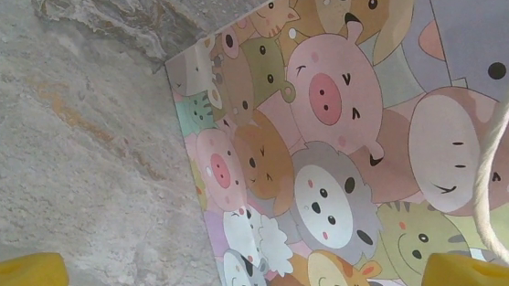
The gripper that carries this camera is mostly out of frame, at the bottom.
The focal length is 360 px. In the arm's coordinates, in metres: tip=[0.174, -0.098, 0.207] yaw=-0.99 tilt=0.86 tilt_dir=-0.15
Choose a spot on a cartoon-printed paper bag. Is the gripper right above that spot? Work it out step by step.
Cartoon-printed paper bag: at (335, 111)
Where the gripper would land: (69, 222)
Offset right in the picture ≈ 0.087 m
Offset up in the picture ≈ 0.063 m
Picture right, in the arm's axes = (cos(yaw), sin(yaw)) = (cos(-0.99), sin(-0.99)) = (0.549, -0.836)
Picture up, in the arm's axes = (-sin(yaw), cos(yaw)) = (0.836, 0.549)
Move = offset right · picture right + offset up · picture up = 0.087 · (0.549, -0.836) + 0.063 · (0.836, 0.549) = (0.100, -0.038) m
Goal = tip + move = (0.174, -0.098) + (0.100, -0.038) = (0.274, -0.136) m
Distance to move = √(0.100² + (-0.038)²) = 0.107 m
Lined up (within 0.02 m)? 0.107 ≥ 0.02, so no
